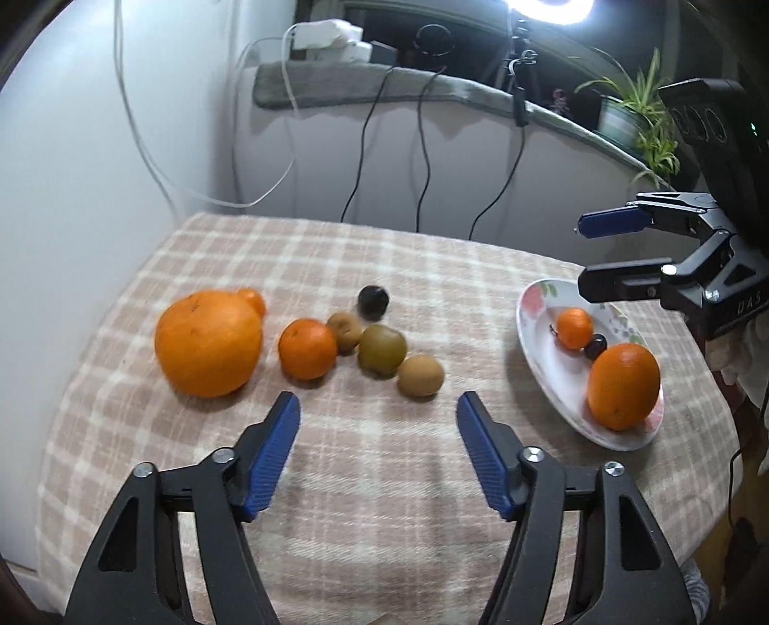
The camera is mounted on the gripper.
Tell me the x, y and z of the dark plum as seen from the camera, in inches, with x right, y down, z forward. -> [-0.2, -0.5, 9.0]
